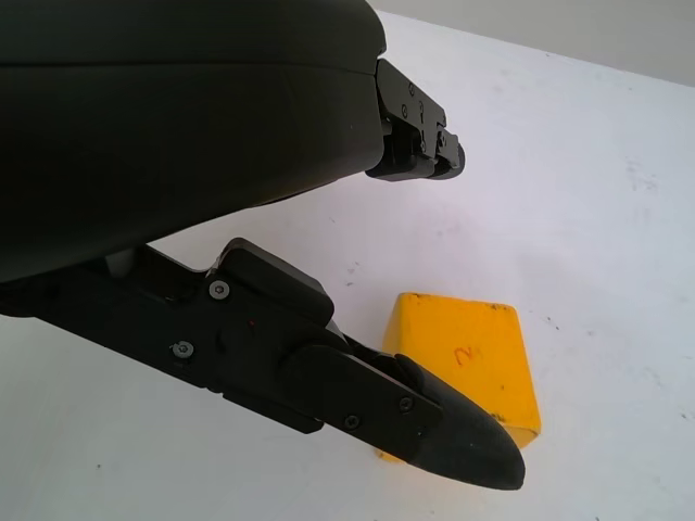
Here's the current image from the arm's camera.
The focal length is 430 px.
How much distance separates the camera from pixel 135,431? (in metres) I'd say 0.172 metres.
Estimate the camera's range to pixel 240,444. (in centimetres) 17.4 centimetres or so.
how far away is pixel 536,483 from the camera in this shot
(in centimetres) Depth: 17.6 centimetres.
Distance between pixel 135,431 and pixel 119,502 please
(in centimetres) Best guess: 2.6 centimetres.
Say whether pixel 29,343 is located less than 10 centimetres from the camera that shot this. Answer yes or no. No
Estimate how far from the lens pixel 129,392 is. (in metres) 0.181 metres, roughly.
